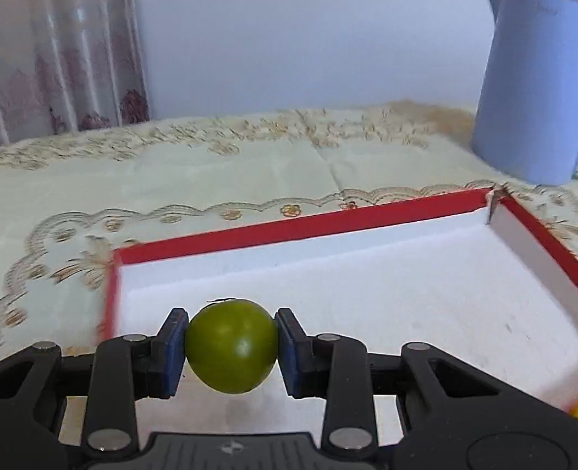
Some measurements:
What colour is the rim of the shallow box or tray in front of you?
The rim is red.
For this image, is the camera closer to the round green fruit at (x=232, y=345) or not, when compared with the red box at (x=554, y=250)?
Yes
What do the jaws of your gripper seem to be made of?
They seem to be made of plastic.
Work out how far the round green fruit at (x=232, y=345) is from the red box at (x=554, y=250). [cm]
27.4
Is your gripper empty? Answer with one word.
No
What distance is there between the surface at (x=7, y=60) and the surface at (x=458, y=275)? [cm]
97.4
